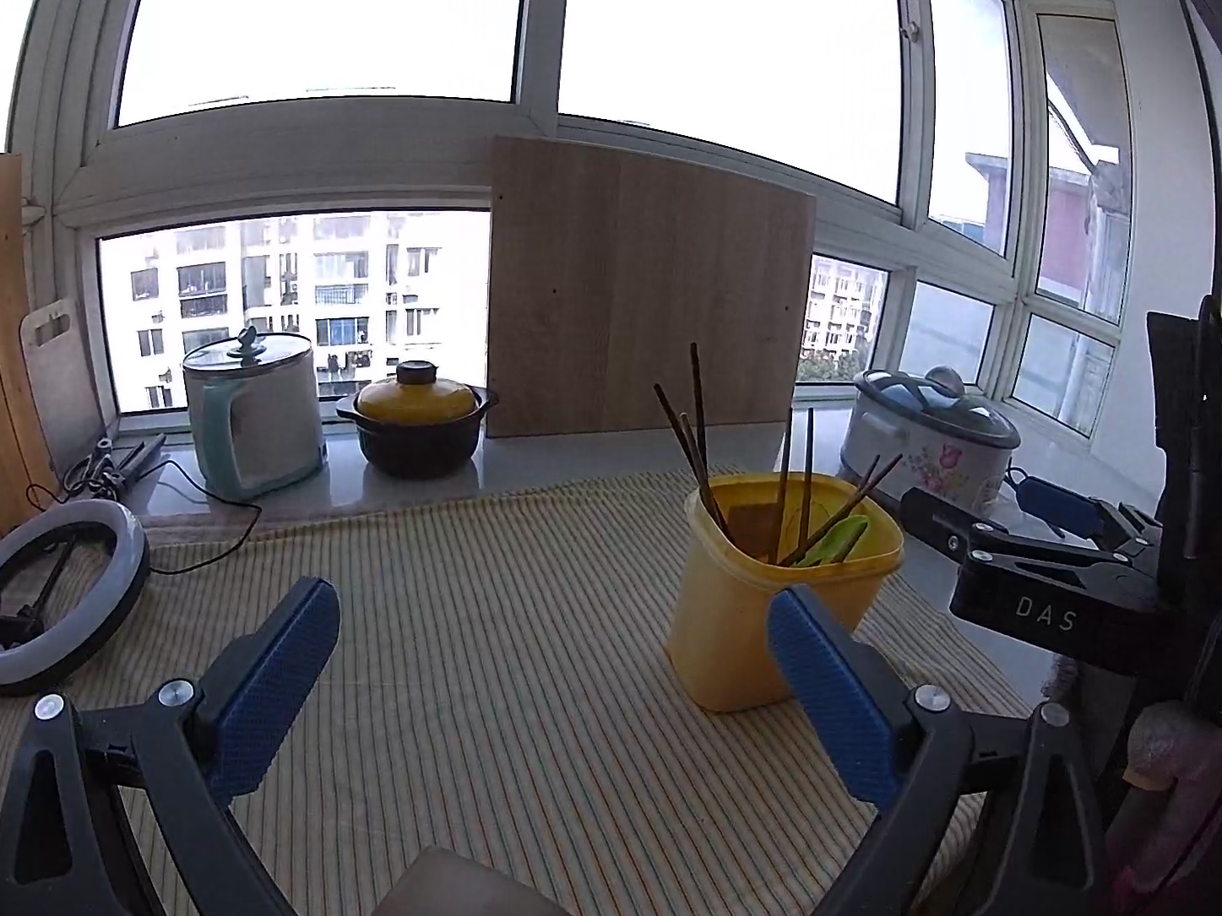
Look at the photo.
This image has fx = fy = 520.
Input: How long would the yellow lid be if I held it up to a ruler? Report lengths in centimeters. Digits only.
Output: 14.2
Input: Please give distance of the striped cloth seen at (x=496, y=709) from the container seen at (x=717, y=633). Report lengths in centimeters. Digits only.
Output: 15.7
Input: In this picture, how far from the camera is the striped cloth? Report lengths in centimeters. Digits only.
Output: 32.3
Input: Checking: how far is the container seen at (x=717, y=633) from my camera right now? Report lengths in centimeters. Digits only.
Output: 30.0
